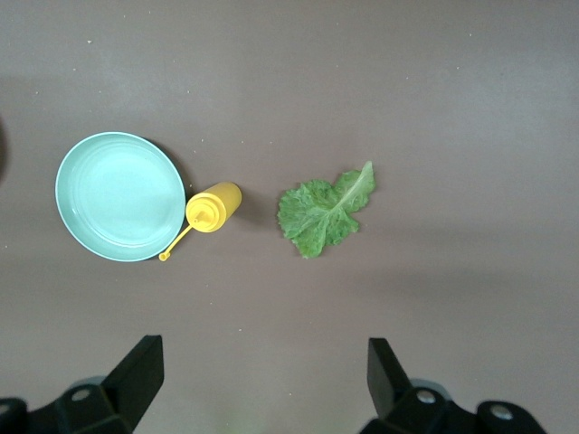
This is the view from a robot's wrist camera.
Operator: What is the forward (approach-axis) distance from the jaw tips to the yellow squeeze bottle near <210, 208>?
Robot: Approx. 24.1 cm.
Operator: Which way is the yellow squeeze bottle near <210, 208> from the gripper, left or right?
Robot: My answer: left.
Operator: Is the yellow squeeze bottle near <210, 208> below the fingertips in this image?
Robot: No.
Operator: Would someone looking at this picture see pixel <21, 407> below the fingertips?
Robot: Yes.
